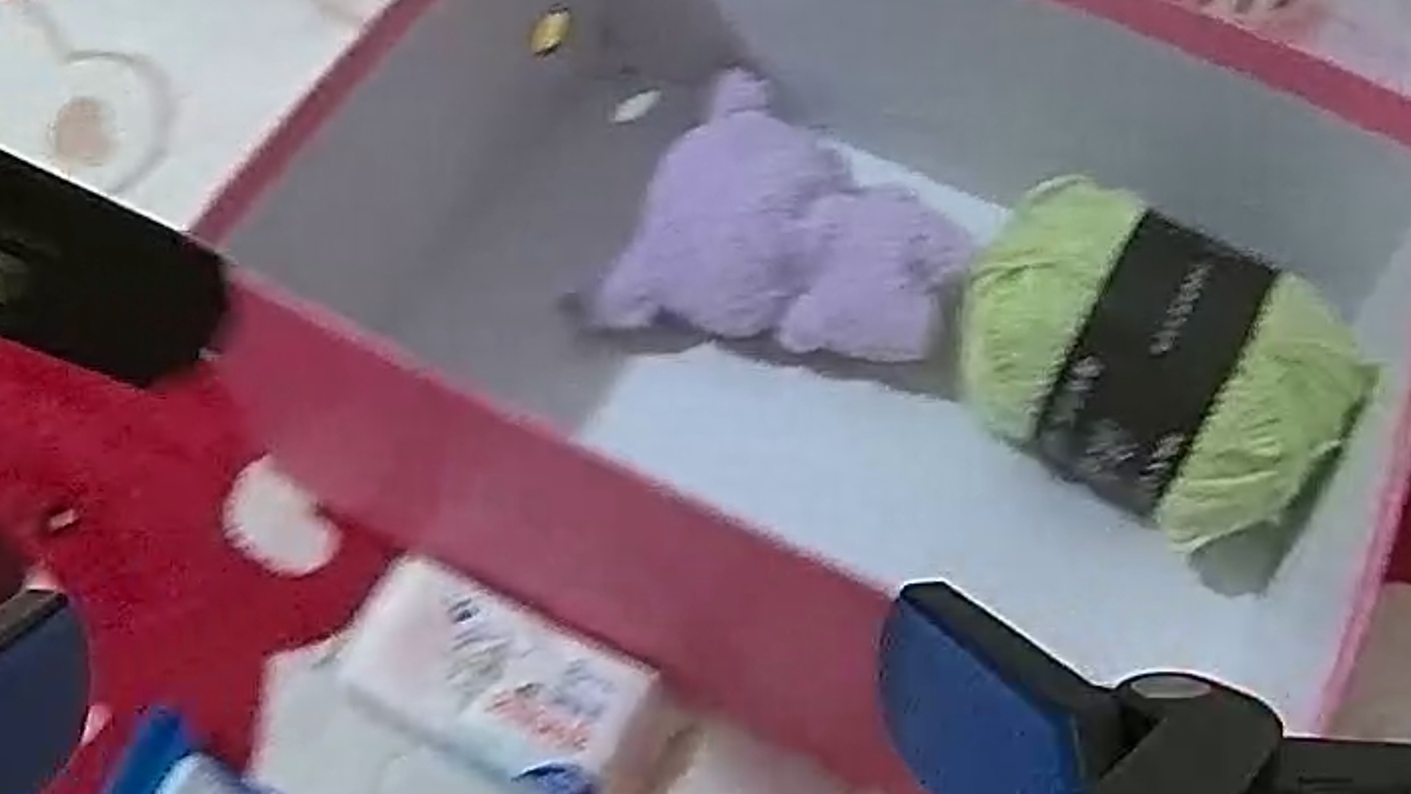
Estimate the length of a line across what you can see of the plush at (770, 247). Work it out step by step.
True span ≈ 9.9 cm
Edge pixels: (647, 186), (939, 332)
Span in pixels = √((939 − 647)² + (332 − 186)²) = 326 px
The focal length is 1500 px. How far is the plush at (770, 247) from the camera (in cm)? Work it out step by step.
Depth = focal length × true span / span in pixels = 1500 × 9.9 / 326 = 45.6 cm
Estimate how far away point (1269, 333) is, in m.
0.352
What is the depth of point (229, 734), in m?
0.392
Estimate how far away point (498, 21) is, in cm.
46.0
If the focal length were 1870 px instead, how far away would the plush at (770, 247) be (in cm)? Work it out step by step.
Depth = focal length × true span / span in pixels = 1870 × 9.9 / 326 = 56.8 cm
